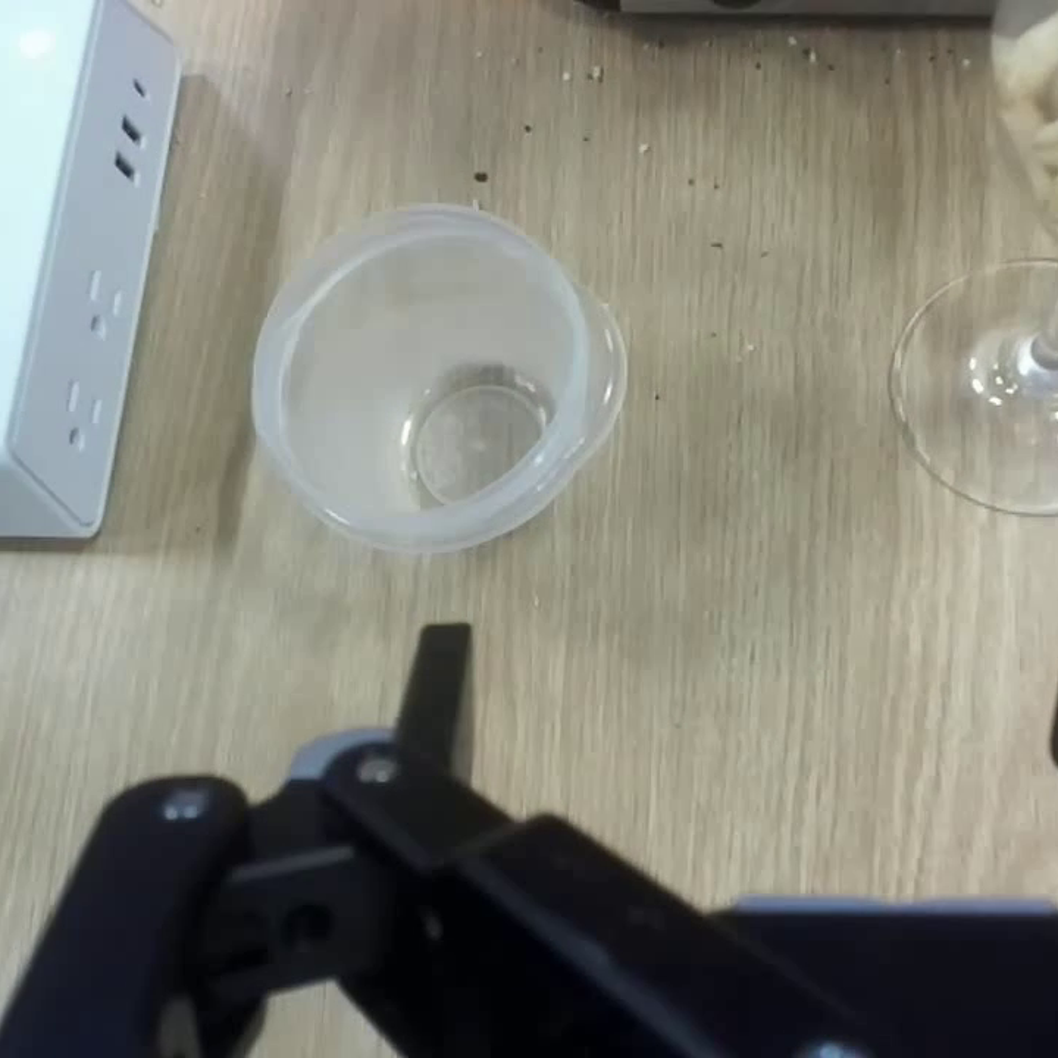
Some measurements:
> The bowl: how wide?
roughly 3.8 in
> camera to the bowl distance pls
roughly 13.3 in
